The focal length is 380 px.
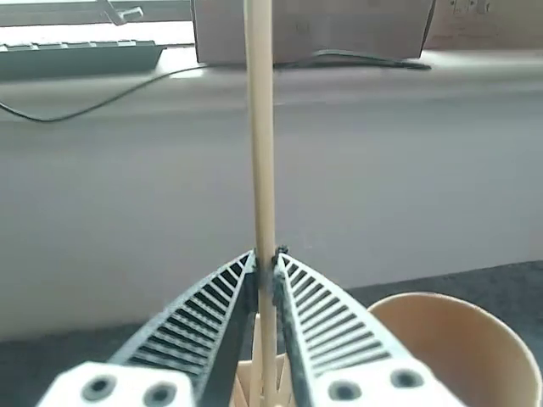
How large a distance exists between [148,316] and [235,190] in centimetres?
18.1

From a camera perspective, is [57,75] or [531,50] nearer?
[57,75]

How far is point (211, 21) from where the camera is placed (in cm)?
28.8

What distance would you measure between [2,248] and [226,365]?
359 mm

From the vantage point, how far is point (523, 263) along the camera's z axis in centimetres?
50.9

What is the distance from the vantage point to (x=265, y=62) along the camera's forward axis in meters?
0.097

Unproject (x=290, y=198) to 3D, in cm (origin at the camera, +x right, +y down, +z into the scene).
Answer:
(2.0, -0.5, 39.7)

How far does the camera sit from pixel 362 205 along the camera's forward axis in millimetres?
417

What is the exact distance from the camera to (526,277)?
1.588ft

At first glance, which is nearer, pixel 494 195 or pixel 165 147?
pixel 165 147

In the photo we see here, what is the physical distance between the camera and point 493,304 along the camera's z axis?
44.3cm

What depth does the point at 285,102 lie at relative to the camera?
1.074 ft

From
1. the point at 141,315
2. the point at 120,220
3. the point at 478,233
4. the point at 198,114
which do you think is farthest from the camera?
the point at 478,233

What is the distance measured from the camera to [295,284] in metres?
0.113

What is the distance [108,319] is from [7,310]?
98 millimetres

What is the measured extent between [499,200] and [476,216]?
31 mm

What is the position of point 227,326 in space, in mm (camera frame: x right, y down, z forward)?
(-11, 32, 99)

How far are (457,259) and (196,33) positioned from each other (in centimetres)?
40.2

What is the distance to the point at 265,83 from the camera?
3.92 inches

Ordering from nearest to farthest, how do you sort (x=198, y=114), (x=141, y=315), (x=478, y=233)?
1. (x=198, y=114)
2. (x=141, y=315)
3. (x=478, y=233)

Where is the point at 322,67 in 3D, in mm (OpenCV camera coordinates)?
(43, -114, 321)

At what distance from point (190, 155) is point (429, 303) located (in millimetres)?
243

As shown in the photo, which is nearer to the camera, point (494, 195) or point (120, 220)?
point (120, 220)
